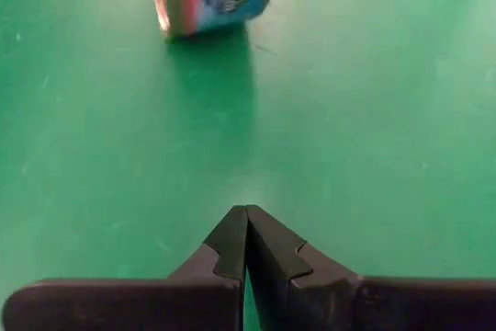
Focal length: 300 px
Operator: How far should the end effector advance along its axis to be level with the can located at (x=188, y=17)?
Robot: 50 millimetres
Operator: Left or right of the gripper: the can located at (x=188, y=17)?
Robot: left
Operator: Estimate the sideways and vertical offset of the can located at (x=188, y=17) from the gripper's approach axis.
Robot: left by 25 millimetres, up by 73 millimetres
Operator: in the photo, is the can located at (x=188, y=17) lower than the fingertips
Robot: no
